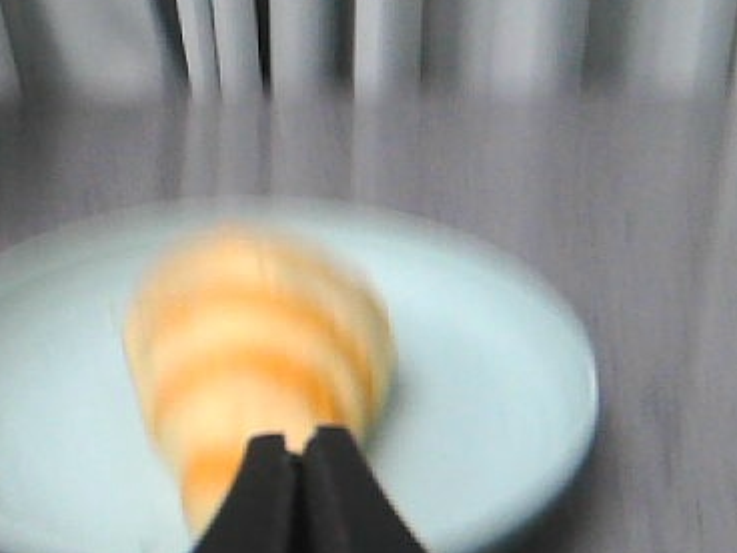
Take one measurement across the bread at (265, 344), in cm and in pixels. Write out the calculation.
True span ≈ 7.5 cm
Edges: (144, 415), (364, 288)
Span in the image = √((364 - 144)² + (415 - 288)²) = 254 px
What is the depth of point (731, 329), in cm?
36.3
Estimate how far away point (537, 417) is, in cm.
29.1
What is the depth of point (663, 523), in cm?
26.2
